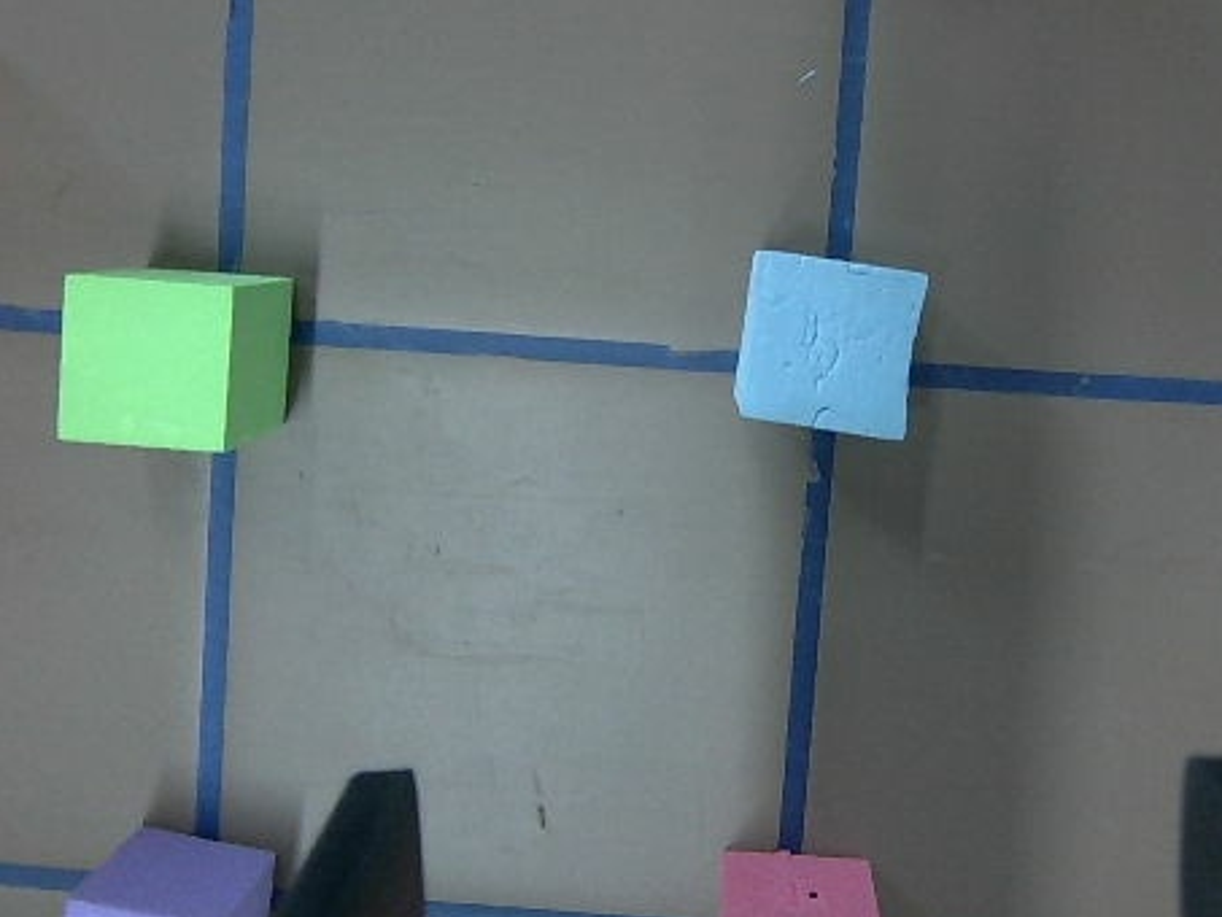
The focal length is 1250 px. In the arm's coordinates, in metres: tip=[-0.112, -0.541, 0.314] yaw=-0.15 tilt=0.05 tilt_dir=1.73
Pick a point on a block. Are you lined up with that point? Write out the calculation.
Block: pixel (829, 330)
Going straight down, the gripper lands at: (747, 432)
Offset right in the picture ≈ 0.029 m
Offset up in the picture ≈ 0.044 m
Picture right, in the arm's axes = (cos(yaw), sin(yaw)) = (cos(-0.15), sin(-0.15)) = (0.989, -0.149)
Picture up, in the arm's axes = (-sin(yaw), cos(yaw)) = (0.149, 0.989)
Move = offset right × picture right + offset up × picture up = 0.029 × (0.989, -0.149) + 0.044 × (0.149, 0.989) = (0.035, 0.039) m
Goal = tip + move = (-0.112, -0.541) + (0.035, 0.039) = (-0.077, -0.502) m
Length of the move = √(0.035² + 0.039²) = 0.052 m
Lined up (within 0.02 m)? 0.052 ≥ 0.02, so no
